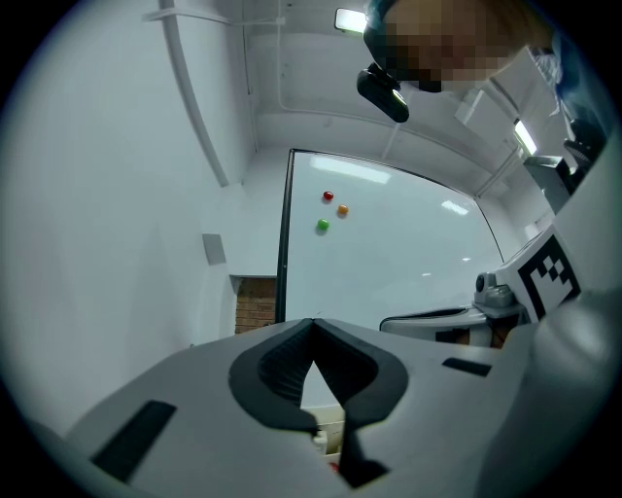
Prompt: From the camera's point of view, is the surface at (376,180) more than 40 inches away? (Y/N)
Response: N

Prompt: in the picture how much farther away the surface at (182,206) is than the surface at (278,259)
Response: 12.9 inches

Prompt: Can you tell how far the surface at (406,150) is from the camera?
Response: 62.7 inches

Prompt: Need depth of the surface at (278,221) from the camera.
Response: 44.6 inches

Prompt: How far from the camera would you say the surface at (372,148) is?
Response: 63.6 inches

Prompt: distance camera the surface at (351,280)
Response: 11.9 inches

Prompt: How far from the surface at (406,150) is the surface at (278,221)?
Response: 79.1 inches

